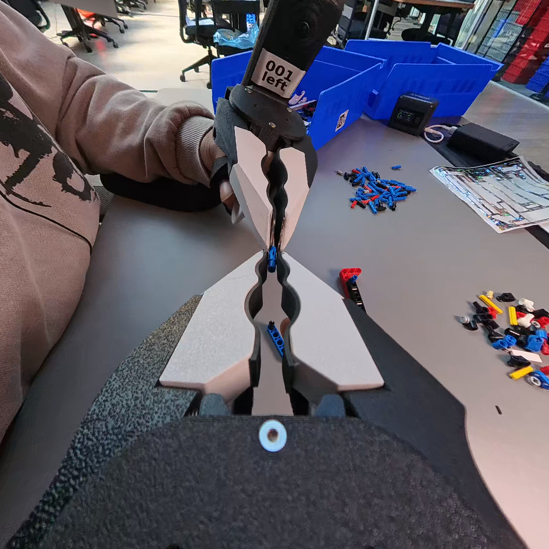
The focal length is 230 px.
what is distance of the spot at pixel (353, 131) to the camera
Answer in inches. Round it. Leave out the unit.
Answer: 20
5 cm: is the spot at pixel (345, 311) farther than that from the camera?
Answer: yep
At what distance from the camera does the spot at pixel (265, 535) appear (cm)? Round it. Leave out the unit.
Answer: 4
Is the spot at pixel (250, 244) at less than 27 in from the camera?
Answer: yep
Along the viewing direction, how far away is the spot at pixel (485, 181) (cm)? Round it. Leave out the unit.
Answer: 40
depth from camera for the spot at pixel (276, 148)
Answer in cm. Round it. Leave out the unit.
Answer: 21
